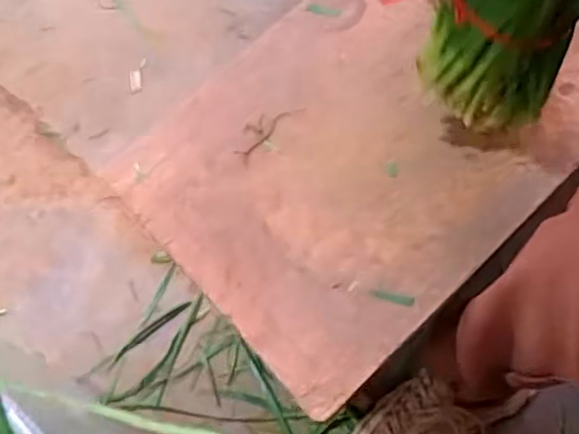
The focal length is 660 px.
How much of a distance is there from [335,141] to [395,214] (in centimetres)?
8.6

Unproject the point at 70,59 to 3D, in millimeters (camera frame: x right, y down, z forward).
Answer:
(-316, -234, 1010)

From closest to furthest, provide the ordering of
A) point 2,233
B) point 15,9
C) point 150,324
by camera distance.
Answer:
point 150,324 < point 2,233 < point 15,9

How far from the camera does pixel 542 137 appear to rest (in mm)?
503

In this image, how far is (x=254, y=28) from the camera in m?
0.96

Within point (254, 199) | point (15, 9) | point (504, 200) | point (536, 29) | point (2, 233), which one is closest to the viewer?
point (536, 29)

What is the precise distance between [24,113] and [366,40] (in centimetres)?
60.4

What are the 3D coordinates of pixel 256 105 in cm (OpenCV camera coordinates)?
(-2.7, -9.8, 58.0)

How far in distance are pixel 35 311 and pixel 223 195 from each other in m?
0.40

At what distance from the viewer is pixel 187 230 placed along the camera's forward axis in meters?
0.55

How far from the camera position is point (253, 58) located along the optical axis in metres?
0.60

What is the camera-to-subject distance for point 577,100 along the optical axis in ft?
1.66

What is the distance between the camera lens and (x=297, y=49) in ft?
1.93

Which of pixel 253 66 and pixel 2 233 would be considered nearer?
pixel 253 66

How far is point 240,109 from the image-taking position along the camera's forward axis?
58.4 centimetres

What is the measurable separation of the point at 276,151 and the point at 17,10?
2.261ft

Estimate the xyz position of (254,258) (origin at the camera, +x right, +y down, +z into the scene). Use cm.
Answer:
(-2.5, 3.2, 53.3)

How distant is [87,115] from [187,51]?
16.3 centimetres

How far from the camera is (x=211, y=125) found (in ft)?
1.94

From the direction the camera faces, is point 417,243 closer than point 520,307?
No

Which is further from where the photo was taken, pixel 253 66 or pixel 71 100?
pixel 71 100

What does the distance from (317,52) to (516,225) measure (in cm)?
23.4

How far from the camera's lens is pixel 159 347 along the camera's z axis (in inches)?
31.56
